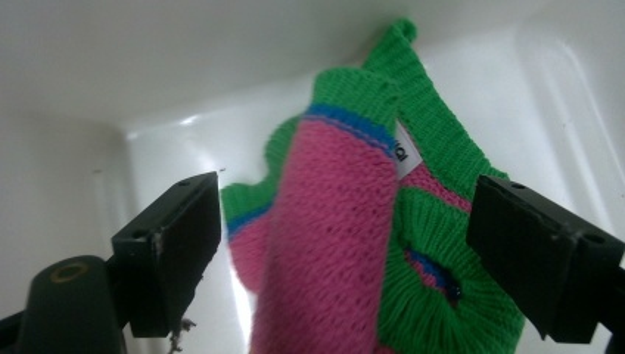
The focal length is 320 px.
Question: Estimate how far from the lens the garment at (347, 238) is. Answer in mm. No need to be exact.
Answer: 110 millimeters

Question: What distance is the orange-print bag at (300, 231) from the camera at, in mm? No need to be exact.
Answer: not visible

